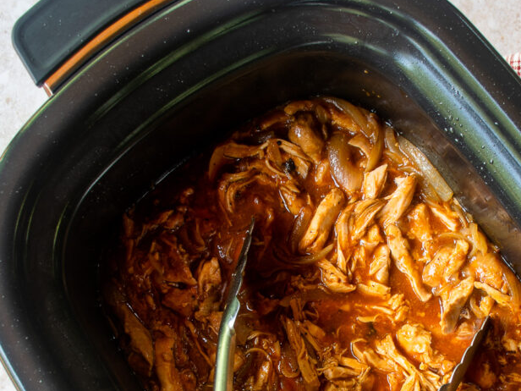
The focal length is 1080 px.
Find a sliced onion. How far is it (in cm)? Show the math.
Location: (426, 169)
Opposite edges: (400, 136), (450, 198)
Size in pixels = √((450 - 400)² + (198 - 136)²) = 80 px
True size ≈ 4.6 cm
Distance = focal length · true size / size in pixels = 1080 · 4.6 / 80 = 62.1 cm
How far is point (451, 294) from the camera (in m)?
0.612
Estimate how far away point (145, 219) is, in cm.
60.9
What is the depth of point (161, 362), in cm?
59.3
